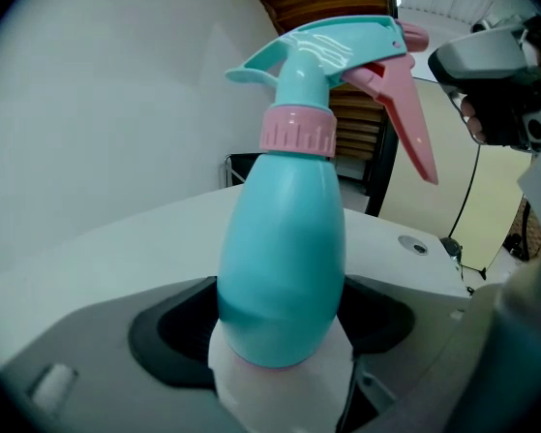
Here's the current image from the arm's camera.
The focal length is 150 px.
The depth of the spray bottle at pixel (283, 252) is 5.0 centimeters.
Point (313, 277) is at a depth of 5.2 centimeters.
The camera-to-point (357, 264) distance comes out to 18.8 centimeters.
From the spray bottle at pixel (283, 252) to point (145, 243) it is 27.0 centimeters.
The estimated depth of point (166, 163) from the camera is 80.6 centimeters.
